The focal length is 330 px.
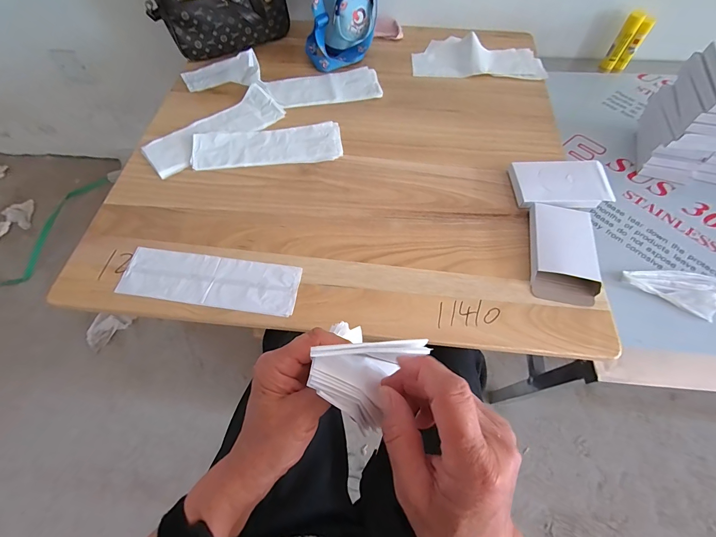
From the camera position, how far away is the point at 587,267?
46.7 centimetres

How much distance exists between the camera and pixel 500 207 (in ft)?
1.78

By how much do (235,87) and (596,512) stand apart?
1.24m

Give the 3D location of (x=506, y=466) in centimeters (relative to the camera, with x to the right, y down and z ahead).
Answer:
(7.4, 9.9, 16.7)

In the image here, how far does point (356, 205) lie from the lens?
538mm

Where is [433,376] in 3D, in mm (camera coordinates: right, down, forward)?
(41, 60, 184)

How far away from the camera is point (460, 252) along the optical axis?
49.9 cm

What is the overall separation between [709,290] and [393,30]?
77.8cm

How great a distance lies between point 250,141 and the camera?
0.60m

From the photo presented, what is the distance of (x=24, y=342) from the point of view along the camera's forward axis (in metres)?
1.00

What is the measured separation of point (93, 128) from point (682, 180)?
160.8 centimetres

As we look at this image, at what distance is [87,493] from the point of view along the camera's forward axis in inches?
30.65

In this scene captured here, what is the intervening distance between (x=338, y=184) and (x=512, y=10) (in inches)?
25.26

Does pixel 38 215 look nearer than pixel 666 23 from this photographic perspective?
No

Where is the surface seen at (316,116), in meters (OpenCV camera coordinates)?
(-0.079, -0.288, 0.634)

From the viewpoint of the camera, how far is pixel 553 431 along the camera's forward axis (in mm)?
855

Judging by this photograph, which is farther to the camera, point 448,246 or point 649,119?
point 649,119

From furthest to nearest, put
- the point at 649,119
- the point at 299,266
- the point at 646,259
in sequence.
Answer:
1. the point at 649,119
2. the point at 646,259
3. the point at 299,266

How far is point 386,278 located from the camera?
47.6 cm

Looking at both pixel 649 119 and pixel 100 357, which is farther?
pixel 100 357

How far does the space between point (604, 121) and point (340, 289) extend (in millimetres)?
700

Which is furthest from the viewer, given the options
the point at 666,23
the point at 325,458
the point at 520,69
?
the point at 666,23

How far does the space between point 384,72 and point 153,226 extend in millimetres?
542
